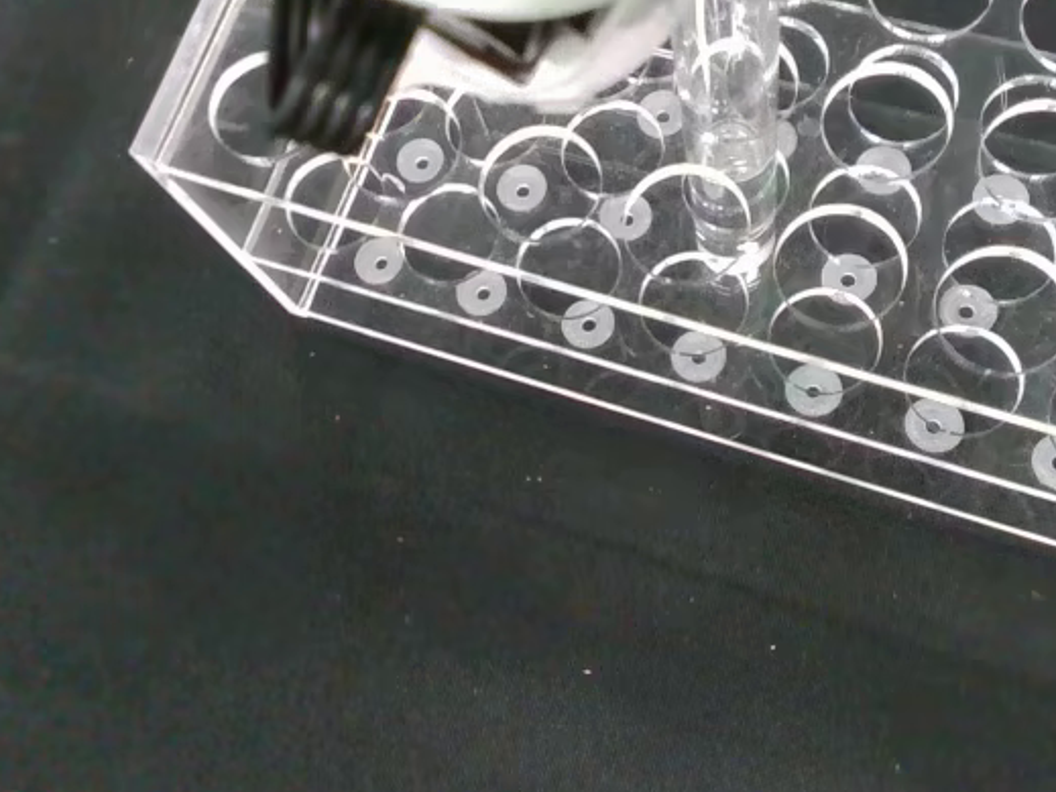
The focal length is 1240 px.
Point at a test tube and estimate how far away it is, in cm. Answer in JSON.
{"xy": [727, 29], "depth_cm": 17.9}
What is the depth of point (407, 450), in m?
0.257
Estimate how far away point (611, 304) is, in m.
0.257
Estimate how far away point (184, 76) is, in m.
0.205
